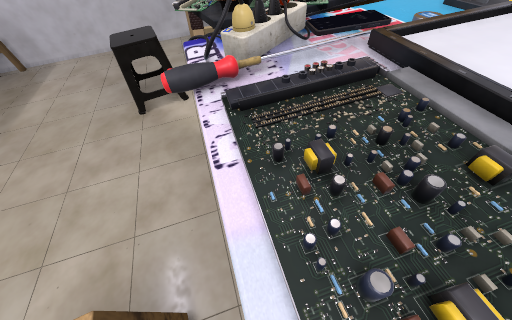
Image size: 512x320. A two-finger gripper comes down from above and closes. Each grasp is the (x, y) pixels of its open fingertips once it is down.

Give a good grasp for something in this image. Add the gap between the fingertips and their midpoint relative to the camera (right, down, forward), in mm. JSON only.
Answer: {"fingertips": [[389, 122], [419, 118]], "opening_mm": 29, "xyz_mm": [145, -39, 204]}

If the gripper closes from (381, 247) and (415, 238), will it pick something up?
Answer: Yes

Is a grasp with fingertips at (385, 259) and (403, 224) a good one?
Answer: Yes

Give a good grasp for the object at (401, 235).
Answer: [[377, 250], [417, 234]]

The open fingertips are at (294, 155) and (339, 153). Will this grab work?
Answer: Yes

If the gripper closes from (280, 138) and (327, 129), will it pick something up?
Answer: No

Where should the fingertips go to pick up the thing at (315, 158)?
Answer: [[298, 166], [340, 159]]

